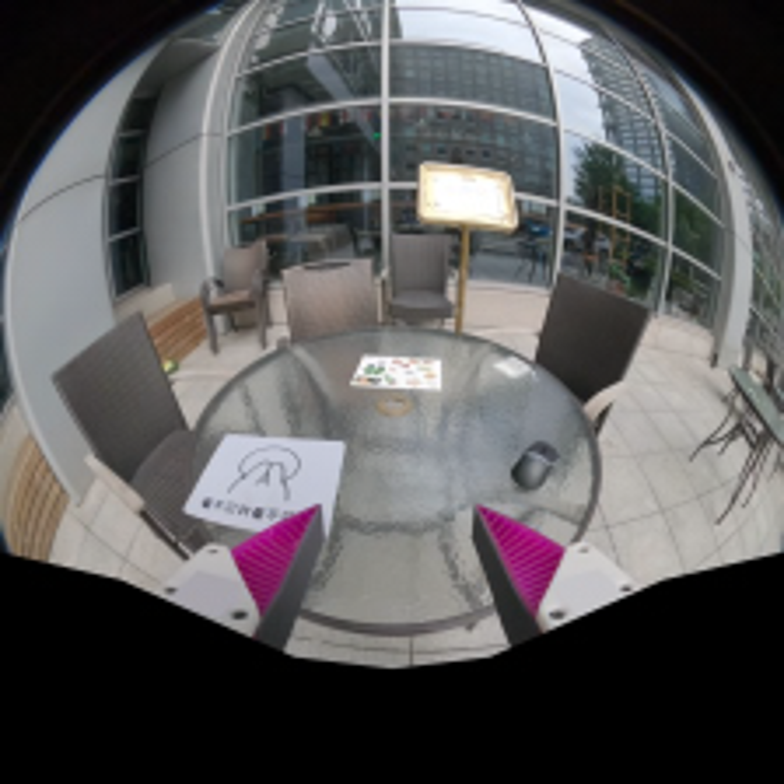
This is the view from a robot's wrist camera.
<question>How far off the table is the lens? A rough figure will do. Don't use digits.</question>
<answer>sixteen inches</answer>
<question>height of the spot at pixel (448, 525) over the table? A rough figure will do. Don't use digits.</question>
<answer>zero inches</answer>
